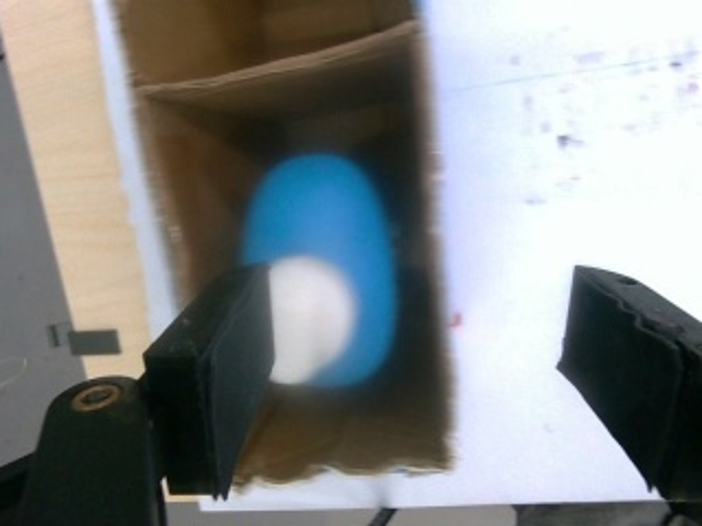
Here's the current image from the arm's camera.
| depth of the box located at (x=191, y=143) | 193 millimeters |
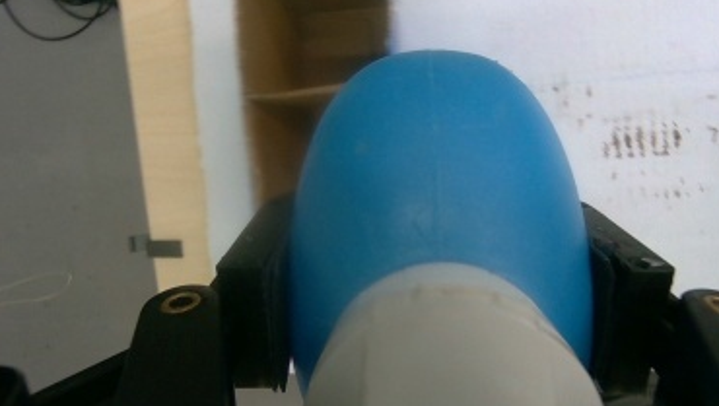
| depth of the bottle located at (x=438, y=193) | 73 millimeters |
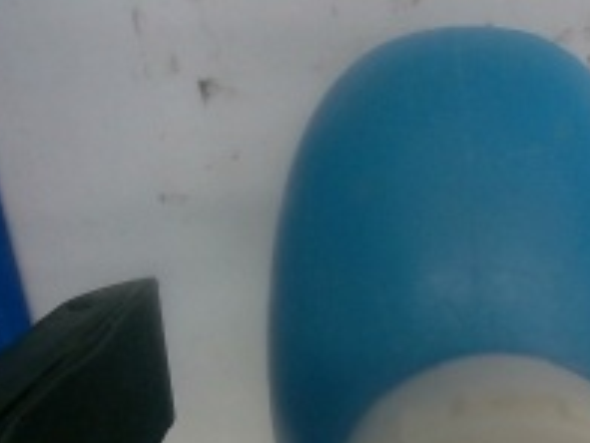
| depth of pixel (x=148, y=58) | 240 millimeters |
